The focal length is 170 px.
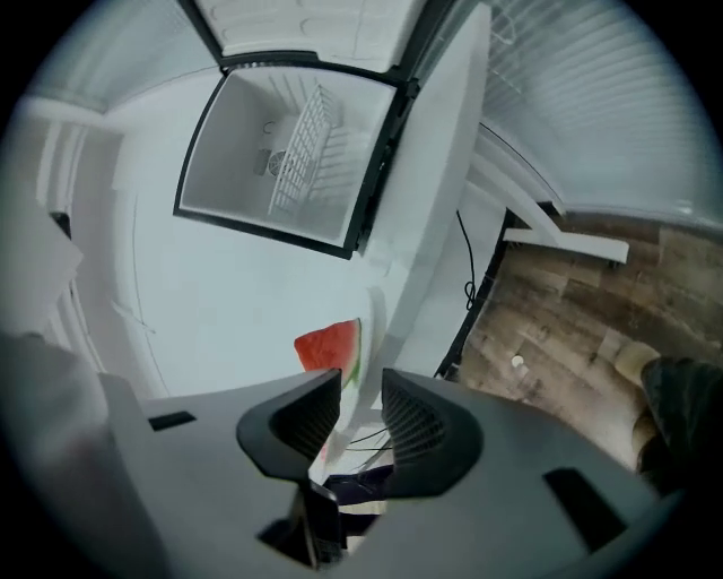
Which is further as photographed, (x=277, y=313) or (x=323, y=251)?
(x=277, y=313)

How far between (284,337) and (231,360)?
0.421m

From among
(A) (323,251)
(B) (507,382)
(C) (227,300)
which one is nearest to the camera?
(A) (323,251)

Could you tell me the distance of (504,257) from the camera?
0.739m

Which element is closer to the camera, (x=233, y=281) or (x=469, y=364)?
(x=233, y=281)

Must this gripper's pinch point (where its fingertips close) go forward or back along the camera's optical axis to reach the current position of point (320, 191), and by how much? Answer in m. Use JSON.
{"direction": "forward", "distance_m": 0.370}

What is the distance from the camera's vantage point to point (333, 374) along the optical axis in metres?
0.096

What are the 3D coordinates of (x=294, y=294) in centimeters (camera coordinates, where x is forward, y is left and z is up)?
(72.1, 29.4, -3.2)

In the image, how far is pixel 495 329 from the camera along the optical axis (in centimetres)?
70.9

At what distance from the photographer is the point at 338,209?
494 millimetres

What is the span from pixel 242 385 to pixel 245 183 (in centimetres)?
111.5

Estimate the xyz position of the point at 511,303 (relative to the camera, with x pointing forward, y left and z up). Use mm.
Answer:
(657, -714, -77)

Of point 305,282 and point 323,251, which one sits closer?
point 323,251

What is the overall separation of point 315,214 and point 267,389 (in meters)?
0.515

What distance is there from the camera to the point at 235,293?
701 mm

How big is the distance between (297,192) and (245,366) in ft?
3.149

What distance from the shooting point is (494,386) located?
0.614 metres

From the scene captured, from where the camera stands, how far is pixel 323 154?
441 millimetres

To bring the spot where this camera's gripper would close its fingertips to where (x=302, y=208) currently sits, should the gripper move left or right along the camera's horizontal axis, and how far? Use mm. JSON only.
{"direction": "left", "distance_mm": 176}

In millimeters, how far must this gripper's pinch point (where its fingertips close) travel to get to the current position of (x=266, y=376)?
1025

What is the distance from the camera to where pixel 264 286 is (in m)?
0.701

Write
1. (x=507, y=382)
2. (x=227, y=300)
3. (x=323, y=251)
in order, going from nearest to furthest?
(x=323, y=251)
(x=507, y=382)
(x=227, y=300)

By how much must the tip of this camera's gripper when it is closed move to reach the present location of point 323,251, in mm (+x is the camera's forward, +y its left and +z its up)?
(223, 67, 124)

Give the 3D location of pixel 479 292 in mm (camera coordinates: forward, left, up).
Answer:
(781, -613, -25)

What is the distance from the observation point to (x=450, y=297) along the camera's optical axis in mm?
716

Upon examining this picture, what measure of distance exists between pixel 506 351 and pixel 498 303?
239 mm

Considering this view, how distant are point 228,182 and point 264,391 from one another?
23.44 inches
